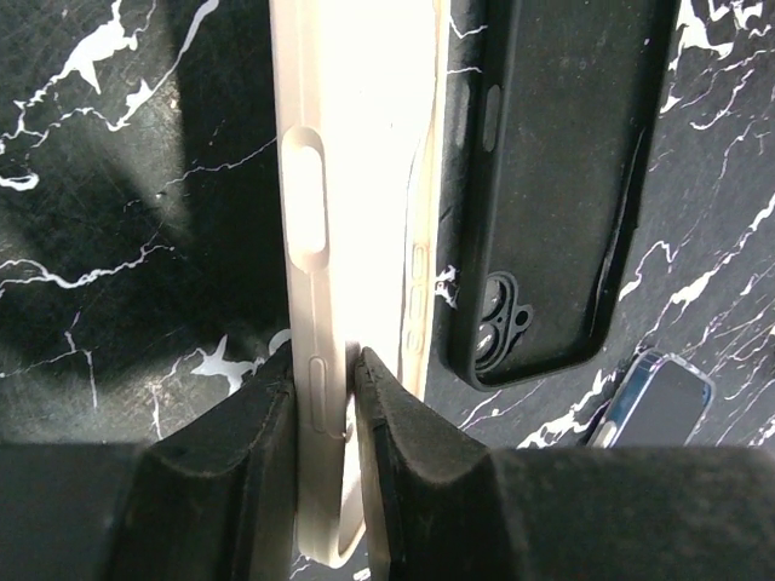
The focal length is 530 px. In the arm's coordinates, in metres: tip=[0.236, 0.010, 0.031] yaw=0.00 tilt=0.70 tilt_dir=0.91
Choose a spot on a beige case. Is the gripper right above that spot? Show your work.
Beige case: at (339, 114)
Going straight down, the gripper lands at: (301, 334)
Error right in the picture ≈ -0.010 m, ignoring height (the point only appears right of the landing spot because of the viewpoint)
Error up in the picture ≈ 0.066 m
Picture right, in the arm's axes = (cos(yaw), sin(yaw)) = (cos(0.00), sin(0.00)) = (1.000, 0.000)
Picture up, in the arm's axes = (-sin(yaw), cos(yaw)) = (0.000, 1.000)
Move = error right · picture right + error up · picture up = -0.010 · (1.000, 0.000) + 0.066 · (0.000, 1.000) = (-0.010, 0.066) m
Goal = tip + move = (0.236, 0.010) + (-0.010, 0.066) = (0.226, 0.076) m
Length of the move = √((-0.010)² + 0.066²) = 0.067 m
Lined up (within 0.02 m)? 0.067 ≥ 0.02, so no
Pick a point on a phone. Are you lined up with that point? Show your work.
Phone: at (660, 402)
Going straight down, the gripper lands at: (301, 334)
Error right in the picture ≈ 0.188 m
Error up in the picture ≈ -0.070 m
Picture right, in the arm's axes = (cos(yaw), sin(yaw)) = (cos(0.00), sin(0.00)) = (1.000, 0.000)
Picture up, in the arm's axes = (-sin(yaw), cos(yaw)) = (0.000, 1.000)
Move = error right · picture right + error up · picture up = 0.188 · (1.000, 0.000) + (-0.070) · (0.000, 1.000) = (0.188, -0.070) m
Goal = tip + move = (0.236, 0.010) + (0.188, -0.070) = (0.424, -0.060) m
Length of the move = √(0.188² + (-0.070)²) = 0.201 m
Lined up (within 0.02 m)? 0.201 ≥ 0.02, so no
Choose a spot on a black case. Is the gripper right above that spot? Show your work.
Black case: at (574, 51)
Going straight down, the gripper lands at: (301, 334)
Error right in the picture ≈ 0.095 m
Error up in the picture ≈ 0.085 m
Picture right, in the arm's axes = (cos(yaw), sin(yaw)) = (cos(0.00), sin(0.00)) = (1.000, 0.000)
Picture up, in the arm's axes = (-sin(yaw), cos(yaw)) = (0.000, 1.000)
Move = error right · picture right + error up · picture up = 0.095 · (1.000, 0.000) + 0.085 · (0.000, 1.000) = (0.095, 0.085) m
Goal = tip + move = (0.236, 0.010) + (0.095, 0.085) = (0.331, 0.095) m
Length of the move = √(0.095² + 0.085²) = 0.127 m
Lined up (within 0.02 m)? 0.127 ≥ 0.02, so no
